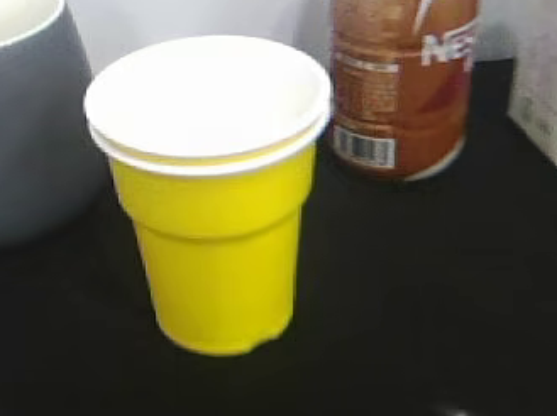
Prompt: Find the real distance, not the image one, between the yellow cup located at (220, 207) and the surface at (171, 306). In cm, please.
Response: 4.8 cm

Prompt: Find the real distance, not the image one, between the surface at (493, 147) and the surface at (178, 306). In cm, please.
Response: 17.2 cm

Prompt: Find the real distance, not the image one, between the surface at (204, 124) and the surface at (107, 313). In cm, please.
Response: 7.8 cm

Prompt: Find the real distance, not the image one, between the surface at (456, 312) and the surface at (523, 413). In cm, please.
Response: 4.4 cm

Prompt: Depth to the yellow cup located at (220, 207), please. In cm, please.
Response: 22.7 cm

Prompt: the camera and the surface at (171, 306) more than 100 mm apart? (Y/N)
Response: Y

